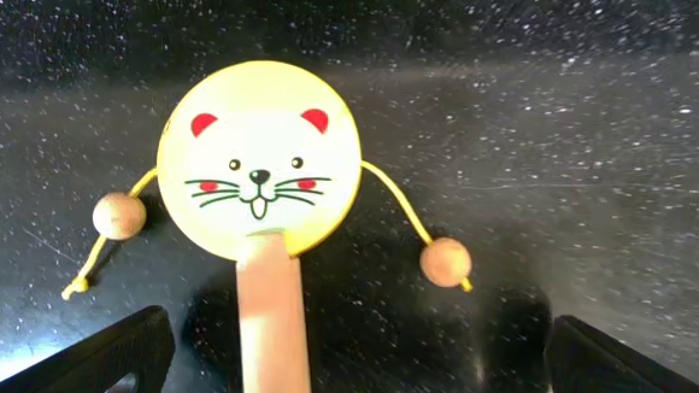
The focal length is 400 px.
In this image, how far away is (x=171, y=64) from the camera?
0.366 ft

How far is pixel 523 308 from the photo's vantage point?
0.10 metres

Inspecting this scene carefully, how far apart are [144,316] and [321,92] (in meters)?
0.07

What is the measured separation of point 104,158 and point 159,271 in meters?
0.04

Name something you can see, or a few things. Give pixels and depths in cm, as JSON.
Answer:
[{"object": "wooden handle", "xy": [272, 326], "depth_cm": 8.5}, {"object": "yellow rattle drum", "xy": [262, 168], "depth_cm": 9.3}]

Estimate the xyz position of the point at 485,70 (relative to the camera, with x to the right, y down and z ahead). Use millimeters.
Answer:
(38, -35, 108)

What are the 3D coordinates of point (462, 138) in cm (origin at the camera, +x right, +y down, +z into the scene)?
(3.1, -1.6, 10.7)

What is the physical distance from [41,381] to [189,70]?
0.08 m

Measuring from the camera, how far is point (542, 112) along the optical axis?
107mm

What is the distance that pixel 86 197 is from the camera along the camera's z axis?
0.363 ft

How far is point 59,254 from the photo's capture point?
0.358ft

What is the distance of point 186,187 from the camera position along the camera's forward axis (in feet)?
0.30

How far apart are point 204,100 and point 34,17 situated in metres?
0.07

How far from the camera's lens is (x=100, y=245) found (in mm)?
107

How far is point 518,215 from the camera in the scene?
0.10 metres
